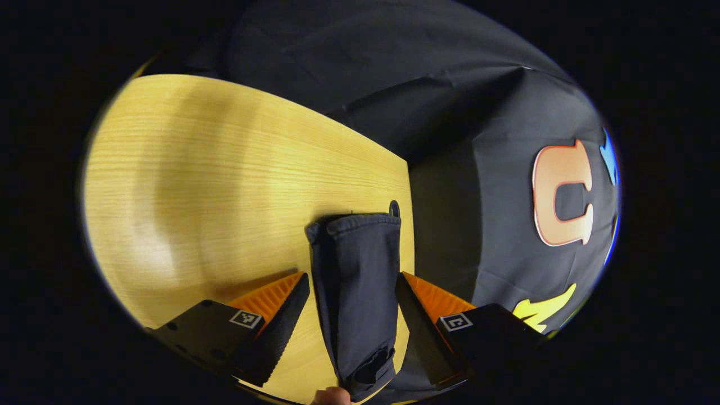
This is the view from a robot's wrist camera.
what depth is pixel (415,225) at
A) 31.1 cm
B) 48.1 cm
C) 20.1 cm
B) 48.1 cm
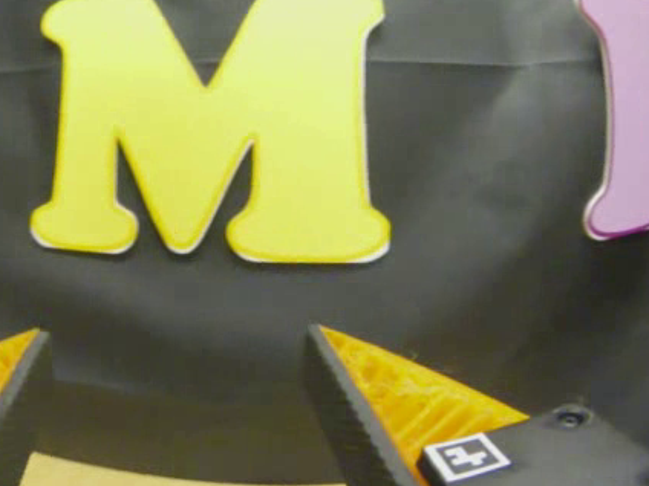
what depth is pixel (362,84) at
A) 68.7 cm
B) 45.9 cm
B) 45.9 cm
